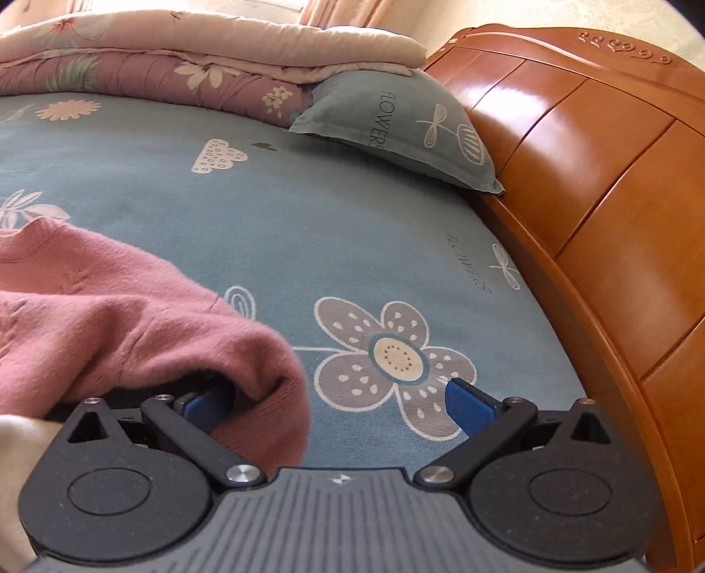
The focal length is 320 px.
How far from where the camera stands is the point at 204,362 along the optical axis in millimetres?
110

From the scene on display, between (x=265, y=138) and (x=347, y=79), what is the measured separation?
8.54 inches

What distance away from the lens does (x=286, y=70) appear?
590 millimetres

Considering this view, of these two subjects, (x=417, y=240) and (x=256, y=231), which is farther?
(x=417, y=240)

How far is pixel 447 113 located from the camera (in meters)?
0.579

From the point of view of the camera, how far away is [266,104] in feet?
1.914

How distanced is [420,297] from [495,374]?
0.118 meters

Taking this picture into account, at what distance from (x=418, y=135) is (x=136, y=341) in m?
0.598

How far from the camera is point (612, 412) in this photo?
311mm

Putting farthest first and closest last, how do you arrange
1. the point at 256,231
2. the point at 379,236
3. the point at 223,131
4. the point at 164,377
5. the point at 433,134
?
1. the point at 433,134
2. the point at 223,131
3. the point at 379,236
4. the point at 256,231
5. the point at 164,377

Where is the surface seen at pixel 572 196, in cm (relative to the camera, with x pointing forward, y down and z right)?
(45.4, -18.9, 40.8)

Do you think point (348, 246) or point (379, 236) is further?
point (379, 236)

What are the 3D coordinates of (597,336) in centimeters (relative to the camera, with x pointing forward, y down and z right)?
(36.0, 4.7, 36.3)

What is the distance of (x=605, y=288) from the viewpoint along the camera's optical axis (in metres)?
0.376

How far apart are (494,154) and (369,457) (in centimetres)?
72.3

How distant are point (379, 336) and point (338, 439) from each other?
4.37 inches

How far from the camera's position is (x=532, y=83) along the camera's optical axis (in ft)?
1.933

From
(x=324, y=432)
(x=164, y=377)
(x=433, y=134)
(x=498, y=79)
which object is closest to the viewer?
(x=164, y=377)

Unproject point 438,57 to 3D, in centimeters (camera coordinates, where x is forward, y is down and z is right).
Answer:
(105.3, -103.7, 40.8)

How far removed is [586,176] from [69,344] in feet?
2.228

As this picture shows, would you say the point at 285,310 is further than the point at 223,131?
No

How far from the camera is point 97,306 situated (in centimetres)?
11.7

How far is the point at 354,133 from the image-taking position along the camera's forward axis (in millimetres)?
538
